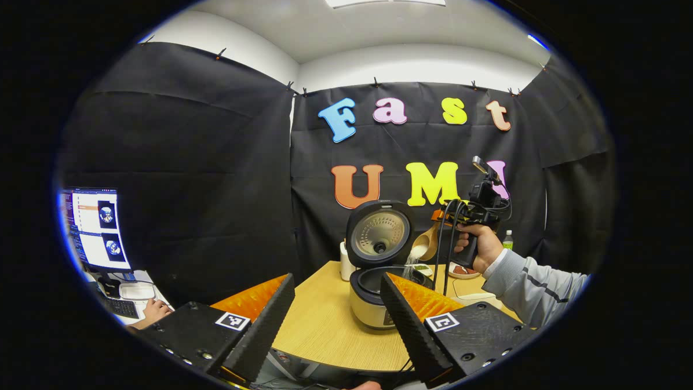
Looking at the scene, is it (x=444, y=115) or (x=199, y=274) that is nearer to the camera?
(x=199, y=274)

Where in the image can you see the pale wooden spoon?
(424, 246)

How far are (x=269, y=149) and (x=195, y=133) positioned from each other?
48.0 centimetres

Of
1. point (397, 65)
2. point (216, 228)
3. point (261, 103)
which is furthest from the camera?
point (397, 65)

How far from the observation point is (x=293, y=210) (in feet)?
3.822

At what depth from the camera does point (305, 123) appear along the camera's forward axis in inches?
47.70

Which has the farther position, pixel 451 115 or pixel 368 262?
pixel 451 115

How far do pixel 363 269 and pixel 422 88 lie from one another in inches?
53.01

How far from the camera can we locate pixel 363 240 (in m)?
0.544

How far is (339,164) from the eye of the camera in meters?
1.171

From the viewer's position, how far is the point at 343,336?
0.347m

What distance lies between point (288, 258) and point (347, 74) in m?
2.102

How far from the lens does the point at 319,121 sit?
1.197m

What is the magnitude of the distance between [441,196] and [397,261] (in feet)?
2.243

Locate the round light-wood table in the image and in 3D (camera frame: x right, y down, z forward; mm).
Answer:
(323,333), at (-61, 420, 357)

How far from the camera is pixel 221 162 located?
0.735 meters

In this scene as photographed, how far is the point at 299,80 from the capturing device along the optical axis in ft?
5.935

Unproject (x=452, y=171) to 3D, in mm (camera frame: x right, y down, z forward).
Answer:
(674, -174, 1032)

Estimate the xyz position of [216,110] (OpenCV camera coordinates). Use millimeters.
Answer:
(-650, -485, 666)
